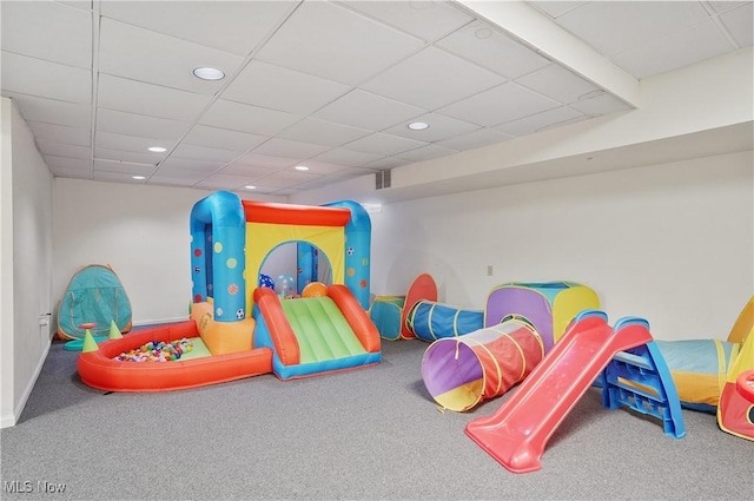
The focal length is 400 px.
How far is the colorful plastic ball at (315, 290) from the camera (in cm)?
549.2
